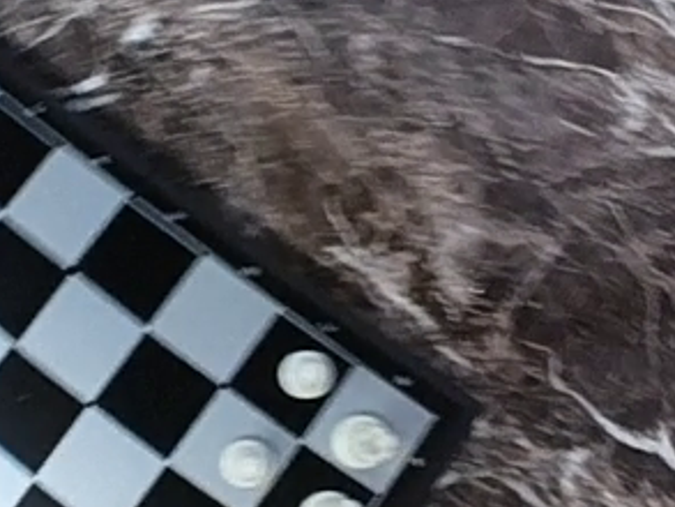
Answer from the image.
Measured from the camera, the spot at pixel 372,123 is 30.0 cm away.
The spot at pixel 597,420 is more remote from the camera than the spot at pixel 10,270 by 4.0 cm.
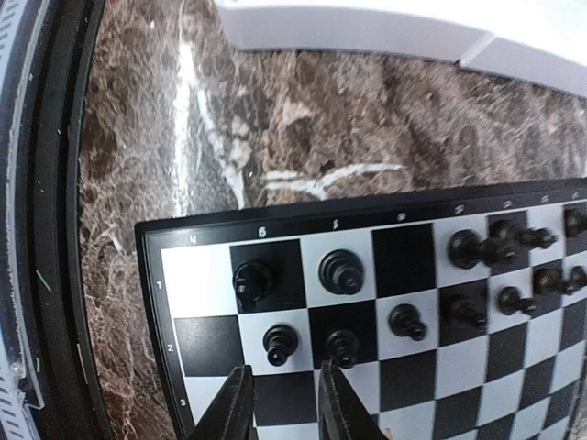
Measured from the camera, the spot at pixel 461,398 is 13.5 cm away.
